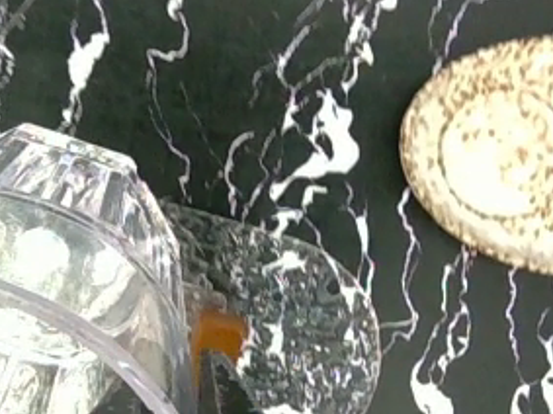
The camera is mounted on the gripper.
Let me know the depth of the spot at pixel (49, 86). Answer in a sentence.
The spot at pixel (49, 86) sits about 0.359m away.
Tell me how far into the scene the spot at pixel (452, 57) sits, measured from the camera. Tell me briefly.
Approximately 0.396m.
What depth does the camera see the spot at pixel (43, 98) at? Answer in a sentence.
It's 0.358m away.
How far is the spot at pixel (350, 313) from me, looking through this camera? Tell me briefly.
0.383m from the camera.
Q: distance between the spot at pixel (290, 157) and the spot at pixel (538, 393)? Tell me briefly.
About 0.176m apart.
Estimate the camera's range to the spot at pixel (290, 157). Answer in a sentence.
The spot at pixel (290, 157) sits about 0.380m away.
